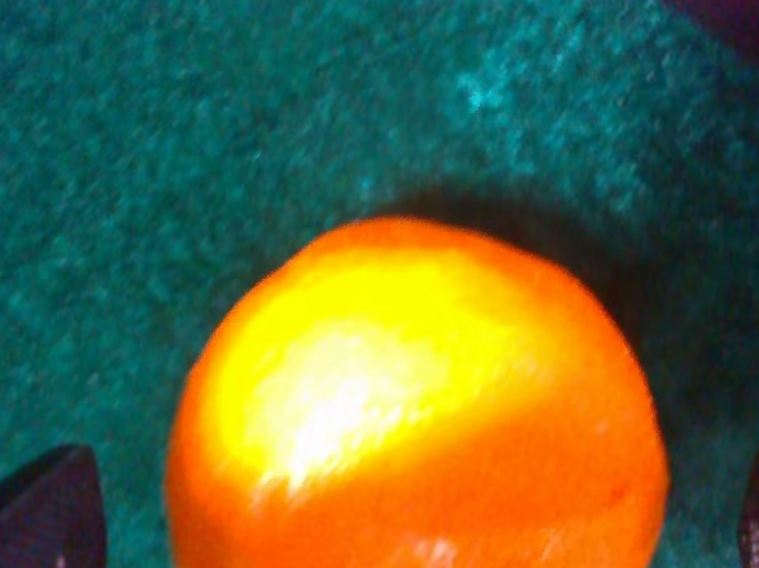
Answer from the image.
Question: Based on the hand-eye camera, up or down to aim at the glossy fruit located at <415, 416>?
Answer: up

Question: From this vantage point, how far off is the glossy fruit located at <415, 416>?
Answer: approx. 0.101 metres

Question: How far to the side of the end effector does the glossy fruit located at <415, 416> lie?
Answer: left by 0.001 metres

